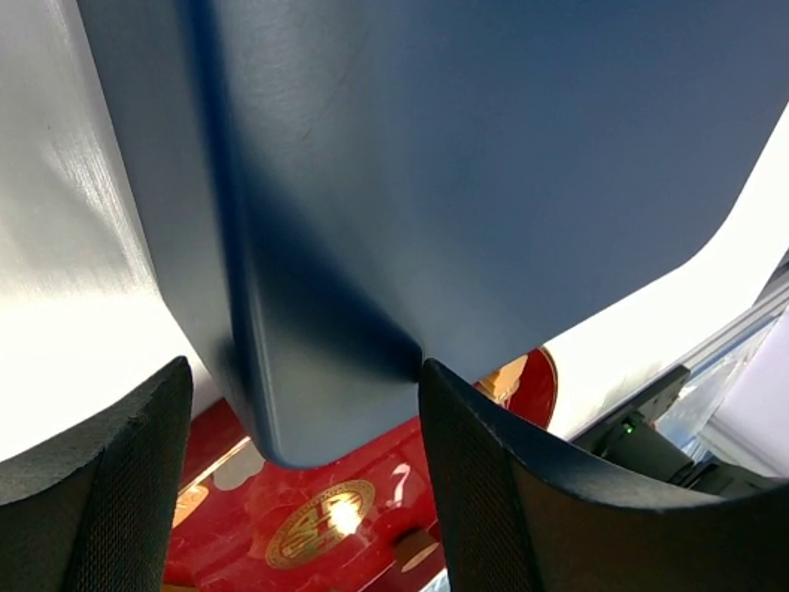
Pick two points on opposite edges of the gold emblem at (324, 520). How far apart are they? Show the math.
Actual span ~ 6.9 cm
Endpoints: (267, 562), (371, 487)
Span in the image = sqrt((371 - 267)**2 + (562 - 487)**2) = 128 px
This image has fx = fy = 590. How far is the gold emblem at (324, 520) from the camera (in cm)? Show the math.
Depth = focal length * actual span / span in the image = 590 * 6.9 / 128 = 31.8 cm
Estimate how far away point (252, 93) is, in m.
0.083
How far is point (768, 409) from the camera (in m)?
0.741
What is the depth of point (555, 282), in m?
0.159
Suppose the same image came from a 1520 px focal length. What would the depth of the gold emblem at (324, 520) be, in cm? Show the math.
Depth = focal length * actual span / span in the image = 1520 * 6.9 / 128 = 81.9 cm
